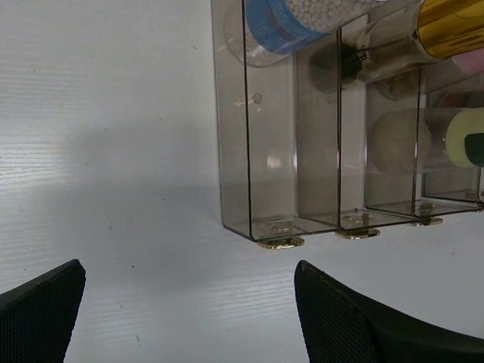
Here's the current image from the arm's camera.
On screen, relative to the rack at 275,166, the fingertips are lower.
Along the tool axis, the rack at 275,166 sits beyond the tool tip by 17 centimetres.
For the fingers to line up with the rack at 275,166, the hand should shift 7 centimetres to the right.
